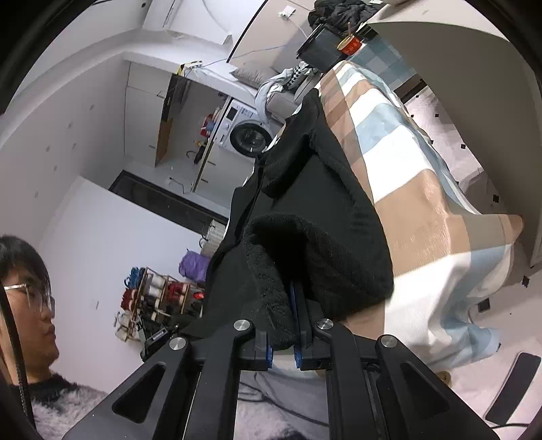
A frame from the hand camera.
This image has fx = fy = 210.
For my depth test, please say which of the point at (244, 87) and the point at (383, 225) is the farther object. Answer in JSON.
=> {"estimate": "point at (244, 87)"}
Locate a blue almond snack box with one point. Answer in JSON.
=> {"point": null}
Where in the image can you see a rack? Answer in JSON.
=> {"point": [159, 298]}
